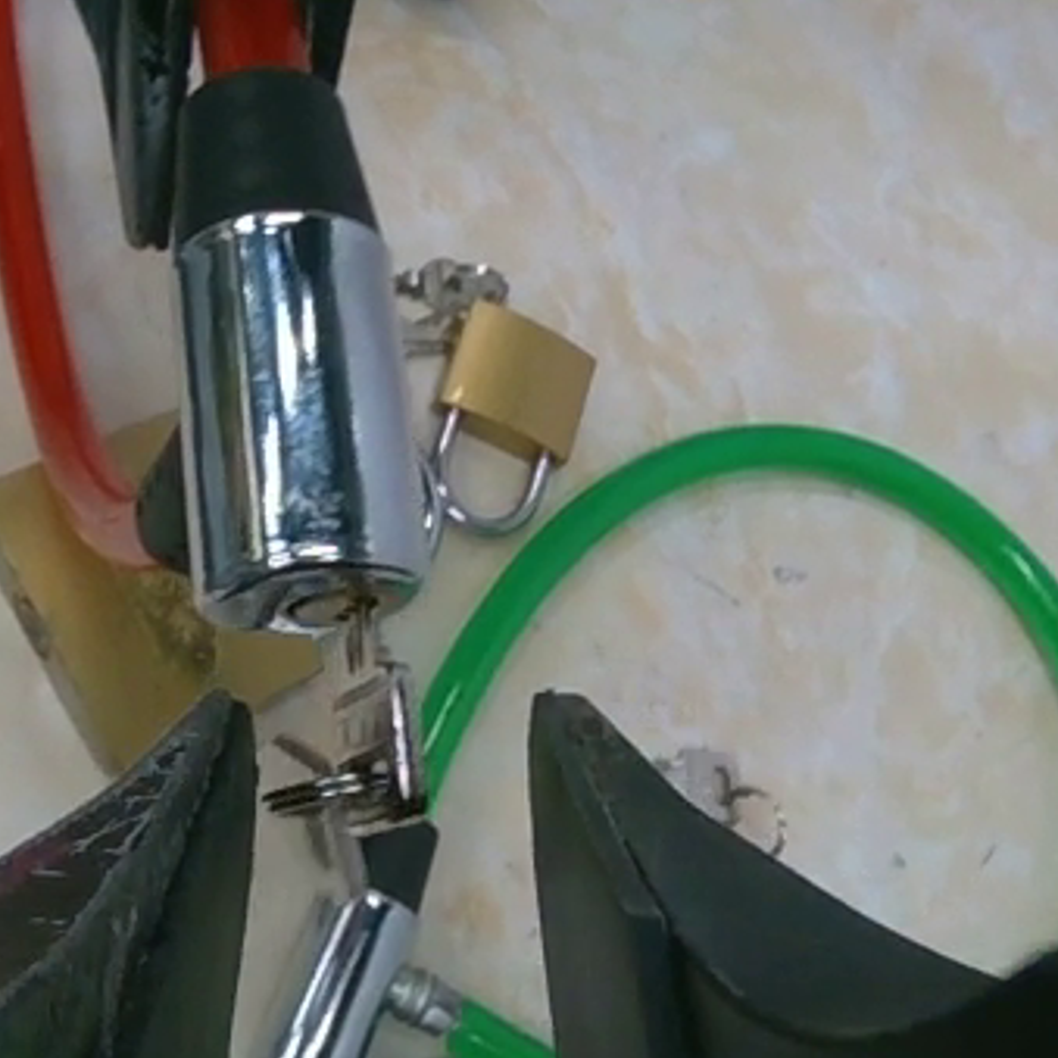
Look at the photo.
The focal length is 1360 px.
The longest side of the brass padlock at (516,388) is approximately 5.5 centimeters.
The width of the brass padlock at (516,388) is 3.6 centimeters.
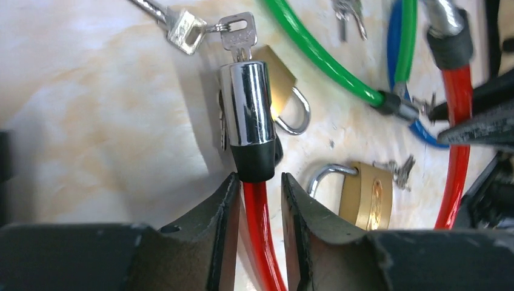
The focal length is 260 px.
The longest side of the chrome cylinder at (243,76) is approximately 4.0 centimeters.
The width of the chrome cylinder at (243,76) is 2.4 centimeters.
